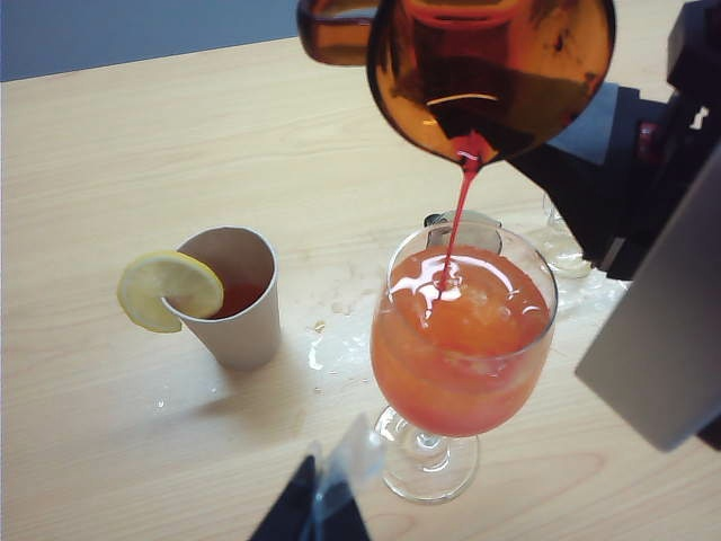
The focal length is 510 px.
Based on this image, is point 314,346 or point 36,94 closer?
point 314,346

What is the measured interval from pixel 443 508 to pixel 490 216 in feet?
0.853

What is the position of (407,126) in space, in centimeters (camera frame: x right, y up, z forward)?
(1.0, 4.0, 14.1)

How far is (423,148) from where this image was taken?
0.145 m

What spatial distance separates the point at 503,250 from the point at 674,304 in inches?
5.95

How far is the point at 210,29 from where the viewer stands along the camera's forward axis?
62.3cm

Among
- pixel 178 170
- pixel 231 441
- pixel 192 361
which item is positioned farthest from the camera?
pixel 178 170

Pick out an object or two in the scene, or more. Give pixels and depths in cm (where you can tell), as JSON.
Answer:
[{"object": "red-orange measuring cup", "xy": [491, 73], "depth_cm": 13.8}, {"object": "thin grenadine stream", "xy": [460, 209]}]

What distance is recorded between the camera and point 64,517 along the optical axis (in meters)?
0.331

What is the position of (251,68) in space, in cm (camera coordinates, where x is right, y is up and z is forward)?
(-14.2, 24.5, 61.8)

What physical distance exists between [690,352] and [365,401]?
1.050 feet

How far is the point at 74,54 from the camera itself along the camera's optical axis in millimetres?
604

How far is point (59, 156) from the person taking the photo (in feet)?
1.735

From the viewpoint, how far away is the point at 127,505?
1.101ft

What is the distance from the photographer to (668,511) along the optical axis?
0.331 meters

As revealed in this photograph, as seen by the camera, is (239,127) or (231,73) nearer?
(239,127)

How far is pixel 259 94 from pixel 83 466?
417 mm

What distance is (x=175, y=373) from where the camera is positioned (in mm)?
389
